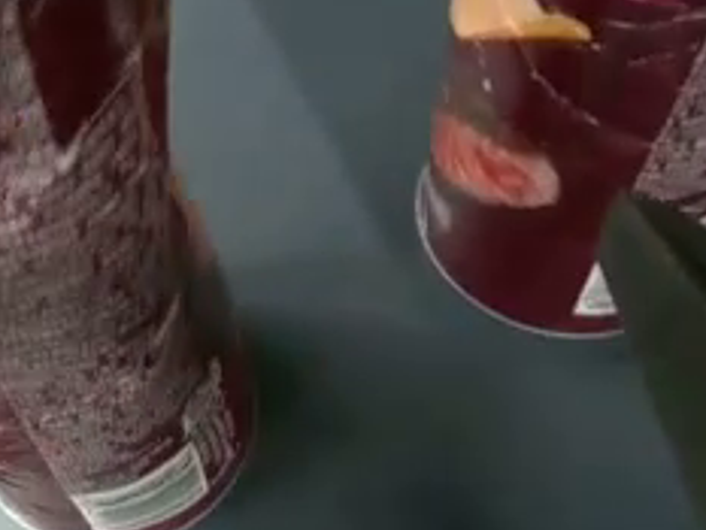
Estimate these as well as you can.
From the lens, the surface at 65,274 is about 116 millimeters away.
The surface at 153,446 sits 162 millimeters from the camera.
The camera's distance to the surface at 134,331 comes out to 136 millimeters.
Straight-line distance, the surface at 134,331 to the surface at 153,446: 34 millimeters.
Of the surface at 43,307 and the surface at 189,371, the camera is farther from the surface at 189,371.
